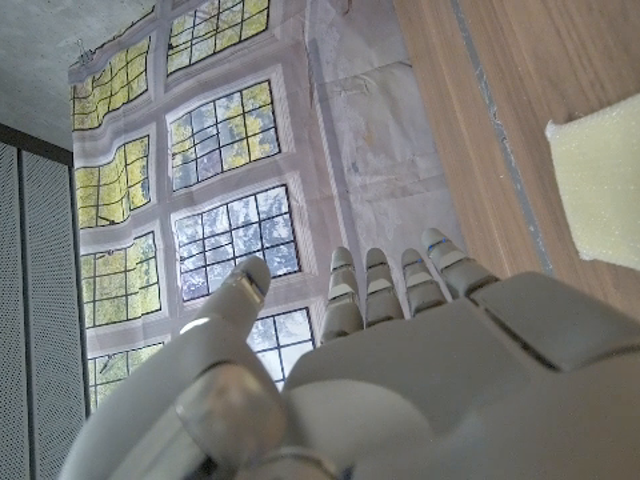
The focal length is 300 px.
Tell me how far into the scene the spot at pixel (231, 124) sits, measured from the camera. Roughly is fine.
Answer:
Approximately 67 centimetres.
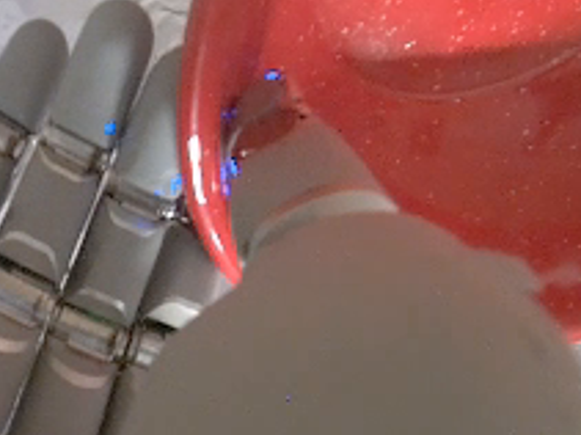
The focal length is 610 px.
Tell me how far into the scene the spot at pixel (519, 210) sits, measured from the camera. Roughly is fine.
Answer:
Approximately 19 centimetres.
